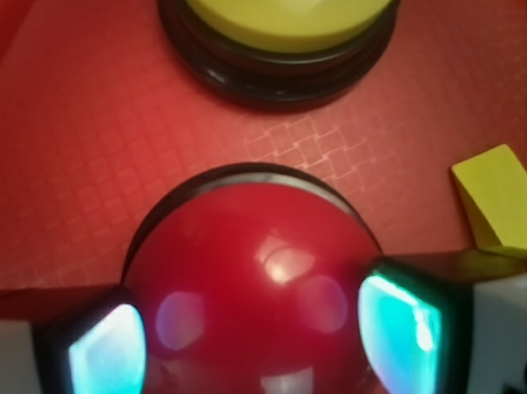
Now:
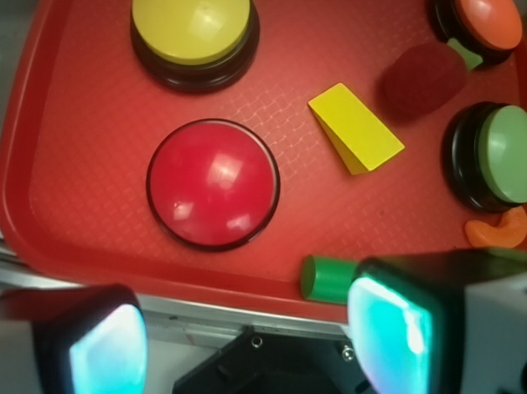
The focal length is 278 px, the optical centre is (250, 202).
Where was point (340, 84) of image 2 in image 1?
[505, 146]
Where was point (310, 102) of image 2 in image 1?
[455, 167]
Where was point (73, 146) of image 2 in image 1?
[17, 160]
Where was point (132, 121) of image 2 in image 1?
[128, 137]
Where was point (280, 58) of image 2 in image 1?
[414, 80]
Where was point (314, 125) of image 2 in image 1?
[455, 208]
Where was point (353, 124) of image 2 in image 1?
out of view
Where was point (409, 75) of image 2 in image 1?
out of view
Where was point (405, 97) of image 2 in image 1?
out of view
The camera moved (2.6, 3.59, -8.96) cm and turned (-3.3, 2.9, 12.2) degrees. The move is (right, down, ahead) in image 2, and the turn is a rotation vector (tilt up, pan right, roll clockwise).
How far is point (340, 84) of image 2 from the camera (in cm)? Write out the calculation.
Same point in image 1: (505, 146)
Lens distortion: too large to triangulate
Depth by eye ~ 19.3 cm
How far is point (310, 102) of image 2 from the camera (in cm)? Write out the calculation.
Same point in image 1: (455, 167)
Lens distortion: too large to triangulate
Depth by eye ~ 19.2 cm
